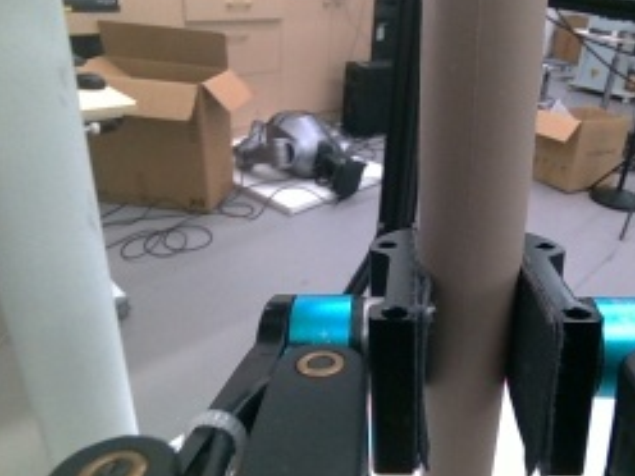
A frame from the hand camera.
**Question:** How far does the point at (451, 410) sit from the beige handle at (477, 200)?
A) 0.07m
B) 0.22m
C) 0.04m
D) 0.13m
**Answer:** C

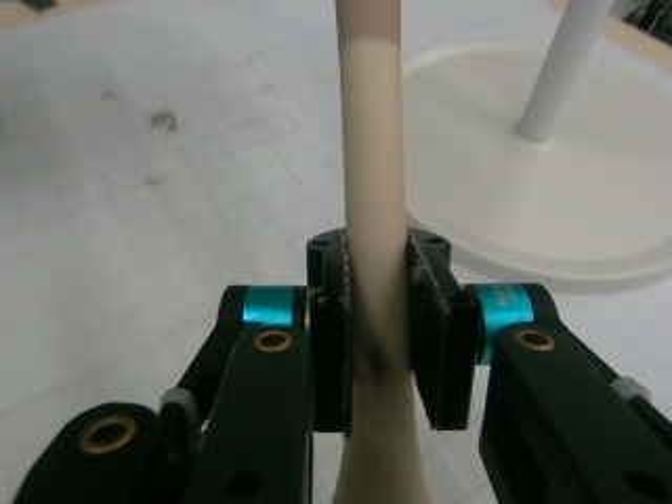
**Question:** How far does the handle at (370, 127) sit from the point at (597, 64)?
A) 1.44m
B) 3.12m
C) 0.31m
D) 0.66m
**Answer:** C

